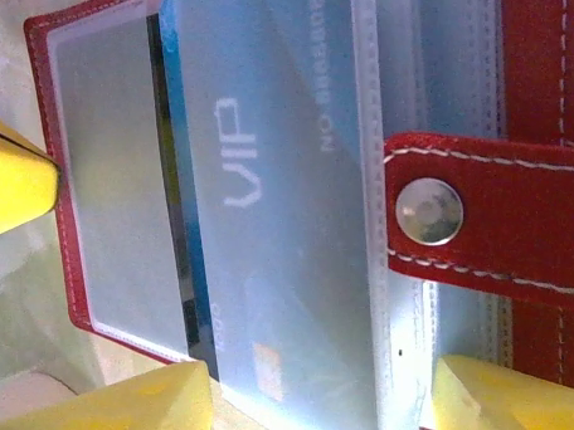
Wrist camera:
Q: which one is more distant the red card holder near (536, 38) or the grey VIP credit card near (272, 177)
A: The grey VIP credit card, I'd say.
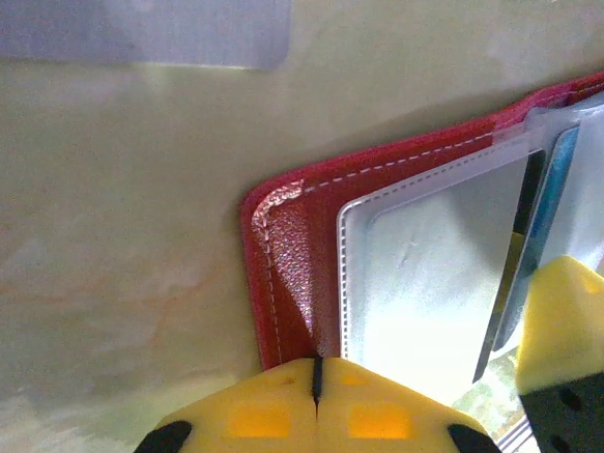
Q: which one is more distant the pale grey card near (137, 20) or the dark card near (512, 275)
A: The dark card, I'd say.
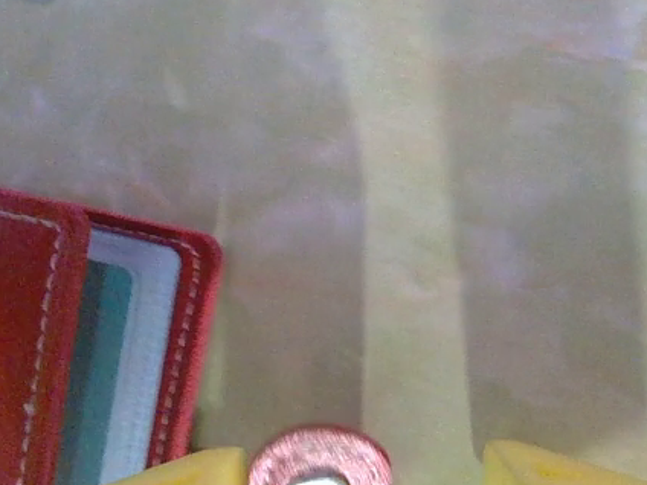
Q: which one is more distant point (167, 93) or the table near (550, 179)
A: Point (167, 93), I'd say.
